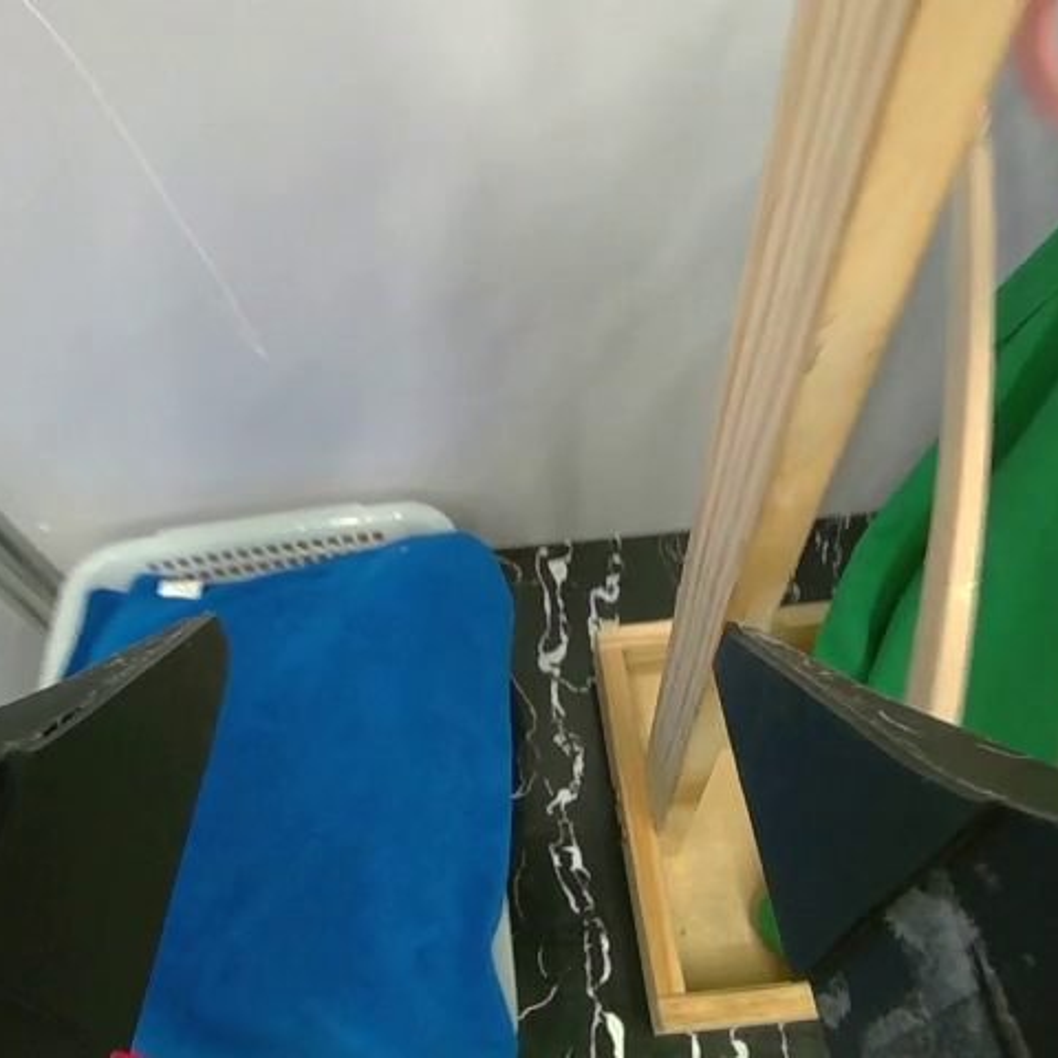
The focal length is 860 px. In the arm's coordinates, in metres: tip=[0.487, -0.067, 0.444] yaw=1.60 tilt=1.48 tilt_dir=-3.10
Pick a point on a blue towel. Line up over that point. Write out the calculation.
Blue towel: pixel (340, 882)
Going straight down, the gripper lands at: (533, 992)
Offset right in the image ≈ -0.090 m
Offset up in the image ≈ 0.031 m
Image right, in the arm's axes = (cos(yaw), sin(yaw)) = (cos(1.60), sin(1.60)) = (-0.029, 1.000)
Image up, in the arm's axes = (-sin(yaw), cos(yaw)) = (-1.000, -0.029)
Move = offset right × image right + offset up × image up = -0.090 × (-0.029, 1.000) + 0.031 × (-1.000, -0.029) = (-0.028, -0.091) m
Target = tip + move = (0.487, -0.067) + (-0.028, -0.091) = (0.459, -0.158) m
Distance to move = √((-0.028)² + (-0.091)²) = 0.095 m
Lined up to begin with (within 0.02 m)? 0.095 ≥ 0.02, so no
